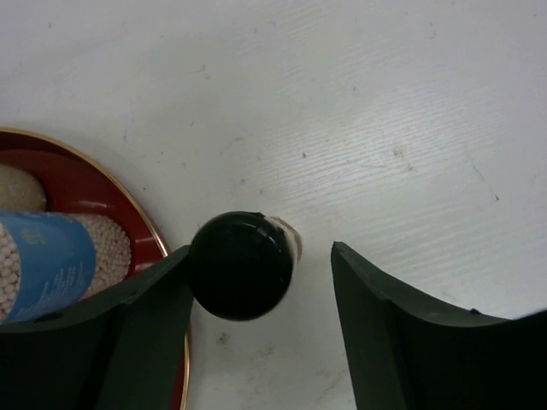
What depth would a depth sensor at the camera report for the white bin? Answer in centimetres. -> No white bin in view, so I can't say.
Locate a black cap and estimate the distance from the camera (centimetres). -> (x=241, y=266), 12.3 cm
